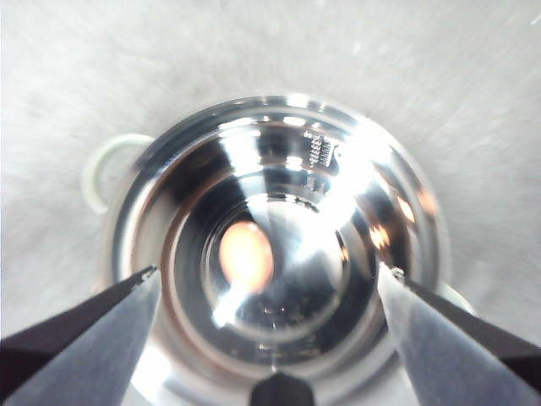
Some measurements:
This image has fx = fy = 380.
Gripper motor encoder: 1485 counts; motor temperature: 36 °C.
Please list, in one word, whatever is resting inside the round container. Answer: Egg
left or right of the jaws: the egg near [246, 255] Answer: left
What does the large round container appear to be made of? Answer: The container appears to be made of shiny metal.
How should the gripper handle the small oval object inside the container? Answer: It should be grasped gently, as it appears fragile and could crack.
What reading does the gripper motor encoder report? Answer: The gripper motor encoder reports 1485 counts.
